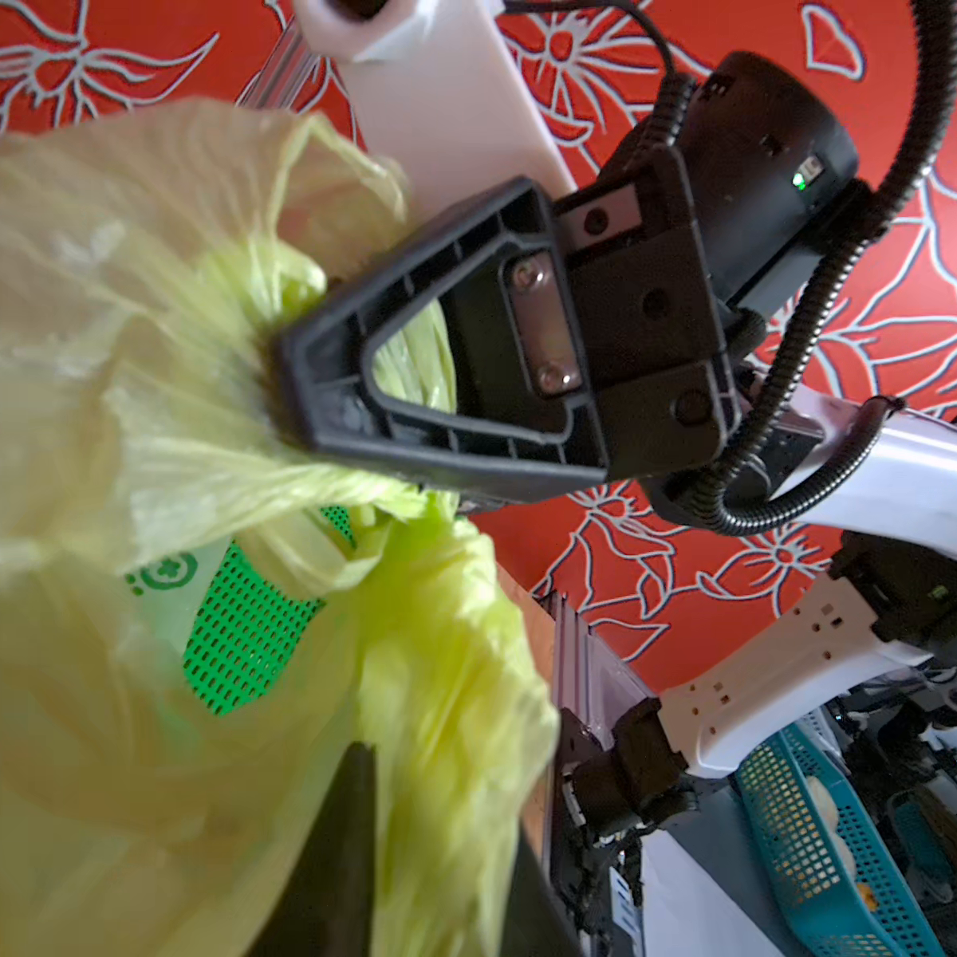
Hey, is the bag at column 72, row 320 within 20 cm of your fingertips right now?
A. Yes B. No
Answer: A. Yes
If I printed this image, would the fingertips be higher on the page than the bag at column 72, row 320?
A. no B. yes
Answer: A. no
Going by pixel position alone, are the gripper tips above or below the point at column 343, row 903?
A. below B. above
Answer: B. above
